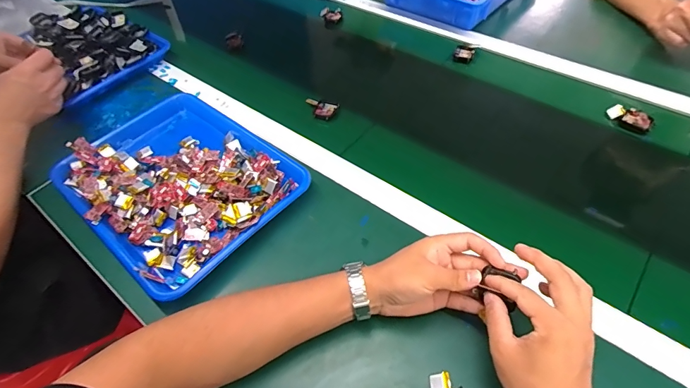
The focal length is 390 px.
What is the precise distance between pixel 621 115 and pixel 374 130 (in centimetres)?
37.9

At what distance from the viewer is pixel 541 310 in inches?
12.94

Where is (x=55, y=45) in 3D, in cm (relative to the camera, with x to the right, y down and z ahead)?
(-58.8, -30.1, 79.9)

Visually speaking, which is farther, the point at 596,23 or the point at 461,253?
the point at 596,23

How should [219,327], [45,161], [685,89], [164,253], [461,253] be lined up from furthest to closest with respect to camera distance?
1. [685,89]
2. [45,161]
3. [164,253]
4. [461,253]
5. [219,327]

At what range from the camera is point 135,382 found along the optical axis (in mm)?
334

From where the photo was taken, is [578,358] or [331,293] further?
[331,293]

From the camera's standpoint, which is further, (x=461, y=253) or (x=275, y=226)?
(x=275, y=226)

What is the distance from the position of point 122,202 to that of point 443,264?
1.392 feet

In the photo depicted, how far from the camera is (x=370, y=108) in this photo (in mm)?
1583

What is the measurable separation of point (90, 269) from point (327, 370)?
50.1 cm

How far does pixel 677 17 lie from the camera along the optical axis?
2.130ft

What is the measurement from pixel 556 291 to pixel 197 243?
40.8cm

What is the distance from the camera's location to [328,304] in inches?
15.64

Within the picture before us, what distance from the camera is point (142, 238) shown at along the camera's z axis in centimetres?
51.1

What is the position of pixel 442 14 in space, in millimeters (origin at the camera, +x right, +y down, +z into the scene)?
(199, -368, 806)

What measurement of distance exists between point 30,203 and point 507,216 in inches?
28.69

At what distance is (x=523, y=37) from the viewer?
78.8 cm

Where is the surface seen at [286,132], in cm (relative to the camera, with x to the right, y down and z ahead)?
(-11.5, -11.9, 76.8)

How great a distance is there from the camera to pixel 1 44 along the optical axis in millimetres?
632

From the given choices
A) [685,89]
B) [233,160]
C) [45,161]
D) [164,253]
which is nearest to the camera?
[164,253]

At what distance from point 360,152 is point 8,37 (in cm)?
62.5

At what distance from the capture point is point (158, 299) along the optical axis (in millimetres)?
442
